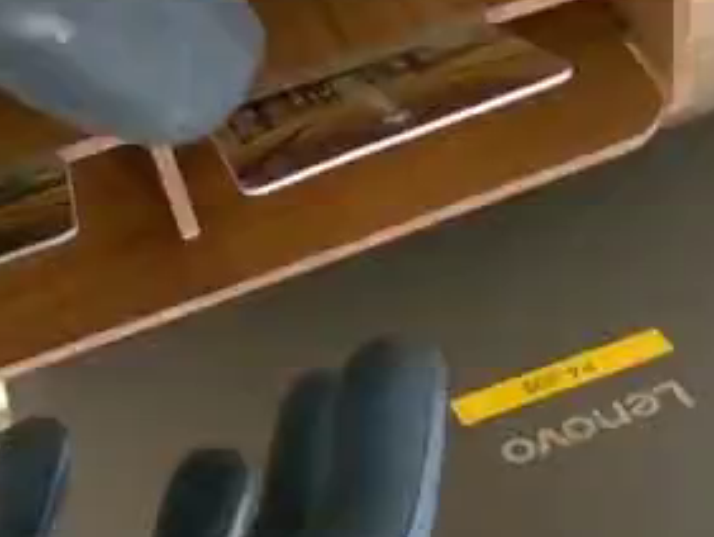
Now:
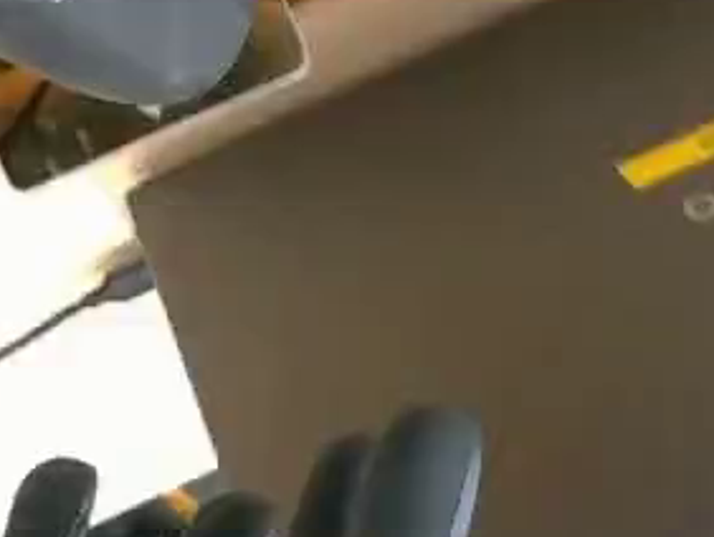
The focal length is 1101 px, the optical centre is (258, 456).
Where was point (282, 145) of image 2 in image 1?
[151, 345]
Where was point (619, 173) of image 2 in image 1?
[449, 409]
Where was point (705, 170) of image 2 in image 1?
[528, 413]
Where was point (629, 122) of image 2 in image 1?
[464, 359]
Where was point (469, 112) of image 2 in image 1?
[325, 332]
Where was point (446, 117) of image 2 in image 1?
[304, 334]
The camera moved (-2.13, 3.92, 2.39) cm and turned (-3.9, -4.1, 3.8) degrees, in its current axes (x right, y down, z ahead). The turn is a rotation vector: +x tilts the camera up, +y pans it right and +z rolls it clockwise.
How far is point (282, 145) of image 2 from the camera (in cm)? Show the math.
Match in image 1: (151, 345)
Lens distortion: small
With the camera's turn undone = (151, 345) rotated by (3.9, 4.1, -3.8) degrees = (220, 274)
Disparity in y = 274 − 145 = 129 px
Pixels from centre = 274 − 456 = -182 px
Depth = (focal length × move down − pixels from centre × move ahead) ÷ disparity = (1101 × 3.92 − (-182) × 2.39) ÷ 129 = (4315.92 − (-434.98)) ÷ 129 = 4750.9 ÷ 129 = 36.8 cm
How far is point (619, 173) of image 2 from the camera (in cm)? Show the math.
Match in image 1: (449, 409)
Lens distortion: small
With the camera's turn undone = (449, 409) rotated by (3.9, 4.1, -3.8) degrees = (526, 317)
Disparity in y = 317 − 173 = 144 px
Pixels from centre = 317 − 456 = -139 px
Depth = (focal length × move down − pixels from centre × move ahead) ÷ disparity = (1101 × 3.92 − (-139) × 2.39) ÷ 144 = (4315.92 − (-332.21)) ÷ 144 = 4648.13 ÷ 144 = 32.3 cm
